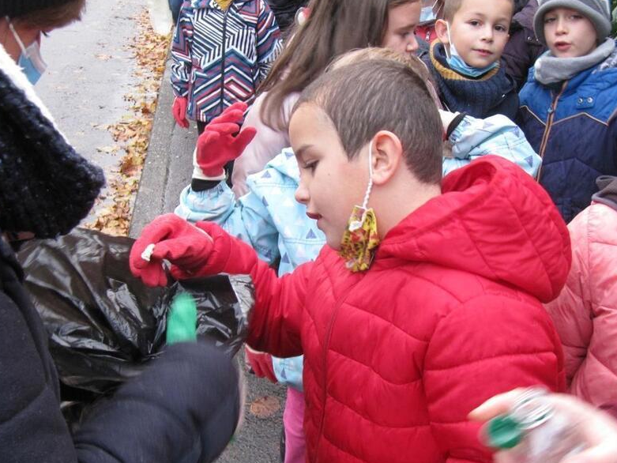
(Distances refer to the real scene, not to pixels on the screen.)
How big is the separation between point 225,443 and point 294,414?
4.16ft

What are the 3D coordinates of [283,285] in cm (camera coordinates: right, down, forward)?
(-7, 16, 190)

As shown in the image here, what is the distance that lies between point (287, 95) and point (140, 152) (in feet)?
13.4

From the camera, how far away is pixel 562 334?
1745mm

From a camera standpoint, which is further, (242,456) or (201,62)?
(201,62)

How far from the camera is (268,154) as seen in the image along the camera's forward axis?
2.59 meters

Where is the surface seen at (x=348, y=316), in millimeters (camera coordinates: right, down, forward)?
(98, 210, 1561)

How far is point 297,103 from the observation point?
1.69m

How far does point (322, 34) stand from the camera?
8.62 feet

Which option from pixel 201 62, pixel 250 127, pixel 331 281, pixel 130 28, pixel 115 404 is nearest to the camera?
pixel 115 404

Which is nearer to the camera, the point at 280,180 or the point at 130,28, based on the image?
the point at 280,180

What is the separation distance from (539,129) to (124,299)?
2377mm

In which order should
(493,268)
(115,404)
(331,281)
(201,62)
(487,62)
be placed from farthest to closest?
(201,62) > (487,62) > (331,281) > (493,268) > (115,404)

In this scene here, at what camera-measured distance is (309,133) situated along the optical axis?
1589 mm

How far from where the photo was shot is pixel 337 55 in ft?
8.31

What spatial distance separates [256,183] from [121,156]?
431 centimetres

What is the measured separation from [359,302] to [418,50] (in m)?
2.40

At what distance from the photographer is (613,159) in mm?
2927

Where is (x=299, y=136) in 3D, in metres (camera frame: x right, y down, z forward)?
(-0.02, -0.24, 1.61)

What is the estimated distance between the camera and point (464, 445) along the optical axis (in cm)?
131

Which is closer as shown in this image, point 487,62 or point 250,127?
point 250,127

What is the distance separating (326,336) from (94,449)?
0.70 meters

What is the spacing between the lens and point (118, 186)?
5725 millimetres
